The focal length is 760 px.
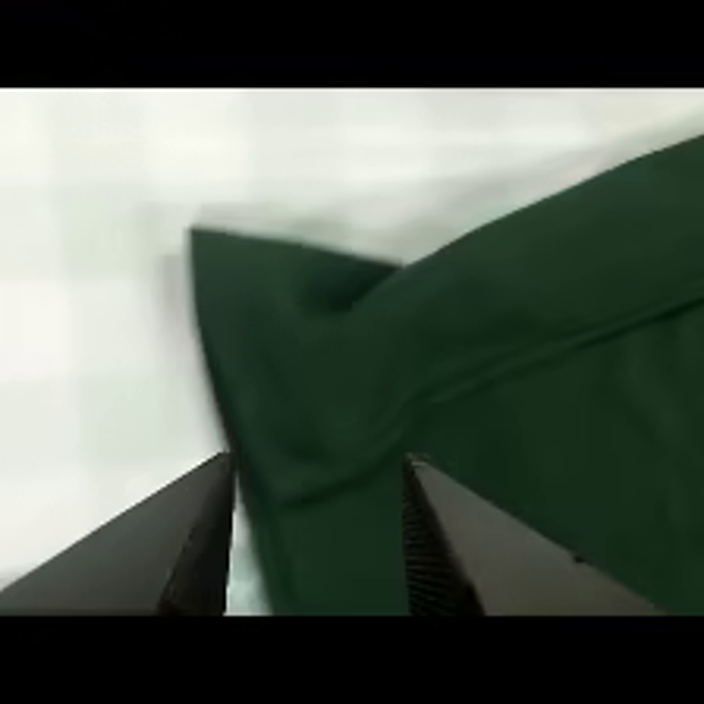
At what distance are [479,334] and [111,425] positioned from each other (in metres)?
0.16

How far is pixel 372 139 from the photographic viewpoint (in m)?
0.32

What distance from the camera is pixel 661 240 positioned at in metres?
0.34

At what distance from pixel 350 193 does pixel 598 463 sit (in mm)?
167

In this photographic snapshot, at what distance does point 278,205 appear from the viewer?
0.31 m

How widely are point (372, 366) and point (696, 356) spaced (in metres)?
0.16

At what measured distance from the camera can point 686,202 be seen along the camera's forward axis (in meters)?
0.34

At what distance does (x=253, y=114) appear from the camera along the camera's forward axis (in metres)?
0.31

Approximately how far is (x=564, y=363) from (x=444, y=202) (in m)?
0.09

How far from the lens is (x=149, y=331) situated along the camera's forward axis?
0.30 m

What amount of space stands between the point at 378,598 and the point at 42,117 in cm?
23.8

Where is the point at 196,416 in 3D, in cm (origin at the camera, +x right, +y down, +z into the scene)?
(-5.3, 2.1, 30.6)

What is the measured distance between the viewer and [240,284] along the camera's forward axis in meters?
0.30

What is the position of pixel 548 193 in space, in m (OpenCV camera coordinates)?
(0.100, -0.078, 0.343)

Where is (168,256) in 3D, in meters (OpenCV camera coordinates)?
(-0.064, -0.043, 0.303)

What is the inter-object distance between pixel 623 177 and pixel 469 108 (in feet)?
0.25

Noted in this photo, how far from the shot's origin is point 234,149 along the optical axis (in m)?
0.31

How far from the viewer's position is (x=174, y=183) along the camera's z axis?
0.30 m
